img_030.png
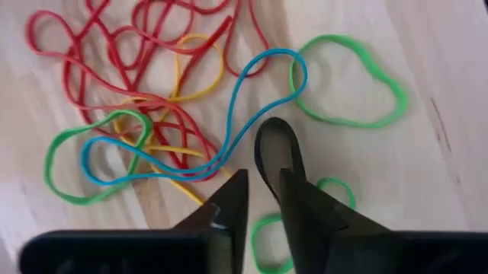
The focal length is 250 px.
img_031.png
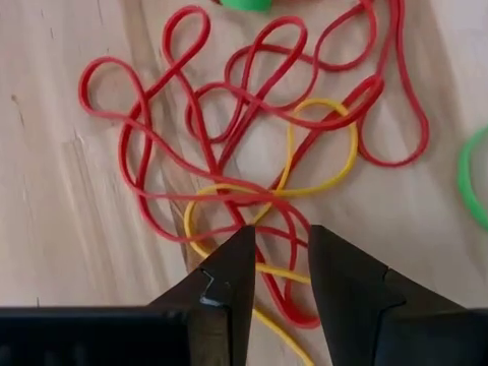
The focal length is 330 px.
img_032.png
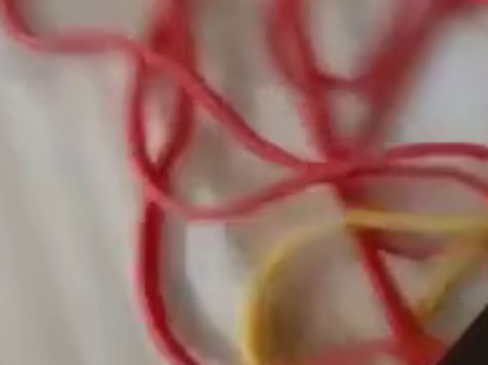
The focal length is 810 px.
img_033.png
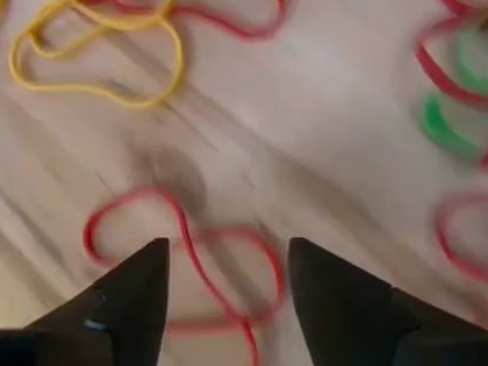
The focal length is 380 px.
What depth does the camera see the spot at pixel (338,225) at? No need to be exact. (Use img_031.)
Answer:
About 12 cm.
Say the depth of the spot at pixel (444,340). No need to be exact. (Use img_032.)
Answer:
Approximately 11 cm.
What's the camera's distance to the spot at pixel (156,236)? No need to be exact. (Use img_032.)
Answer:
Looks like 13 cm.
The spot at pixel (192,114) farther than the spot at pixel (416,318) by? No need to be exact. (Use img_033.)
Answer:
Close to 7 cm.
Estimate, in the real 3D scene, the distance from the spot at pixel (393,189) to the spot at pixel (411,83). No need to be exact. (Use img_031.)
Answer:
Estimated: 4 cm.
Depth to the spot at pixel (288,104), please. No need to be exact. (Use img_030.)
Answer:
Close to 14 cm.
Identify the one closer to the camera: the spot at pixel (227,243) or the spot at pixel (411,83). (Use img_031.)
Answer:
Going with the spot at pixel (227,243).
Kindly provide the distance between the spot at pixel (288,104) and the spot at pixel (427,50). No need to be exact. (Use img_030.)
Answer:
It comes to 8 cm.
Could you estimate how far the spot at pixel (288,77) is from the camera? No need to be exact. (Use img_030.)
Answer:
Estimated at 14 cm.
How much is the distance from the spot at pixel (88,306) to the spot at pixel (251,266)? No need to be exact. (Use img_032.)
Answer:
Somewhere around 3 cm.
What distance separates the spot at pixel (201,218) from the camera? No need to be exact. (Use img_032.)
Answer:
That's 13 cm.
